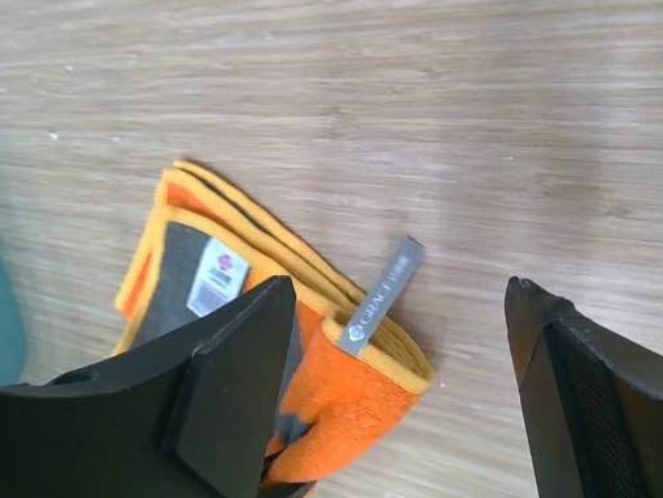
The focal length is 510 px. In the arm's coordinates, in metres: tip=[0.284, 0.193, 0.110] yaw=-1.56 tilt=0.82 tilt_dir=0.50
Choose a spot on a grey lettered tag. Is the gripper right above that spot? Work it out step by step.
Grey lettered tag: at (362, 325)
Spot straight below the gripper: (495, 234)
Gap right in the picture ≈ -0.056 m
Gap up in the picture ≈ -0.045 m
Picture right, in the arm's axes = (cos(yaw), sin(yaw)) = (cos(-1.56), sin(-1.56)) = (0.011, -1.000)
Picture up, in the arm's axes = (-sin(yaw), cos(yaw)) = (1.000, 0.011)
Move = gap right · picture right + gap up · picture up = -0.056 · (0.011, -1.000) + (-0.045) · (1.000, 0.011) = (-0.046, 0.056) m
Goal = tip + move = (0.284, 0.193) + (-0.046, 0.056) = (0.238, 0.249) m
Distance to move = √((-0.046)² + 0.056²) = 0.072 m
Lined up (within 0.02 m)? 0.072 ≥ 0.02, so no
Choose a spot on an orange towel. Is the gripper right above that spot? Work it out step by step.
Orange towel: at (345, 399)
Spot straight below the gripper: (495, 234)
Gap right in the picture ≈ -0.068 m
Gap up in the picture ≈ -0.088 m
Picture right, in the arm's axes = (cos(yaw), sin(yaw)) = (cos(-1.56), sin(-1.56)) = (0.011, -1.000)
Picture up, in the arm's axes = (-sin(yaw), cos(yaw)) = (1.000, 0.011)
Move = gap right · picture right + gap up · picture up = -0.068 · (0.011, -1.000) + (-0.088) · (1.000, 0.011) = (-0.089, 0.067) m
Goal = tip + move = (0.284, 0.193) + (-0.089, 0.067) = (0.195, 0.260) m
Distance to move = √((-0.089)² + 0.067²) = 0.111 m
Lined up (within 0.02 m)? 0.111 ≥ 0.02, so no
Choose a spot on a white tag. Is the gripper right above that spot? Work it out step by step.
White tag: at (223, 270)
Spot straight below the gripper: (495, 234)
Gap right in the picture ≈ -0.152 m
Gap up in the picture ≈ -0.032 m
Picture right, in the arm's axes = (cos(yaw), sin(yaw)) = (cos(-1.56), sin(-1.56)) = (0.011, -1.000)
Picture up, in the arm's axes = (-sin(yaw), cos(yaw)) = (1.000, 0.011)
Move = gap right · picture right + gap up · picture up = -0.152 · (0.011, -1.000) + (-0.032) · (1.000, 0.011) = (-0.034, 0.152) m
Goal = tip + move = (0.284, 0.193) + (-0.034, 0.152) = (0.250, 0.345) m
Distance to move = √((-0.034)² + 0.152²) = 0.156 m
Lined up (within 0.02 m)? 0.156 ≥ 0.02, so no
